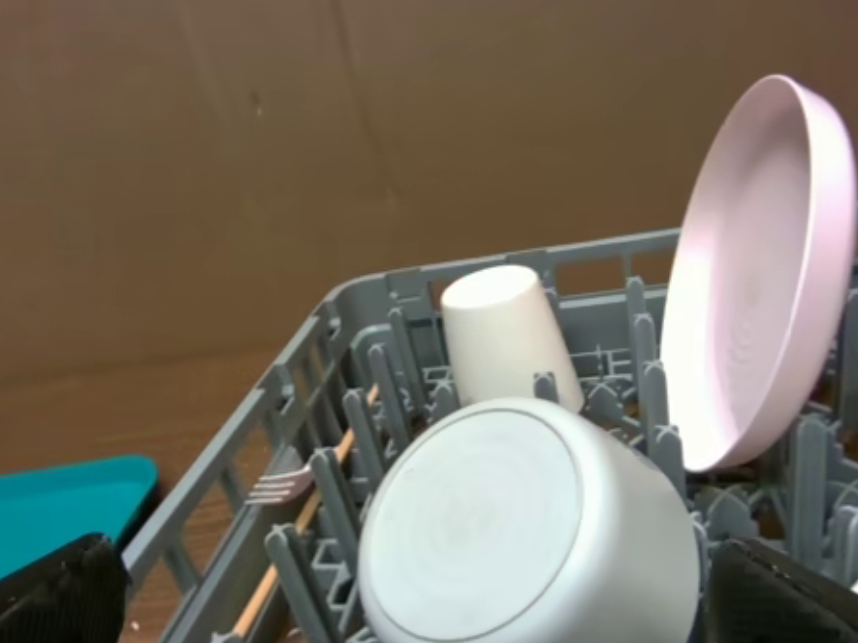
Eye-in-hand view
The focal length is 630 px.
Q1. distance from fingertips to the upturned bowl at pixel column 528, row 545 (cm)? Number only.
A1. 9.6

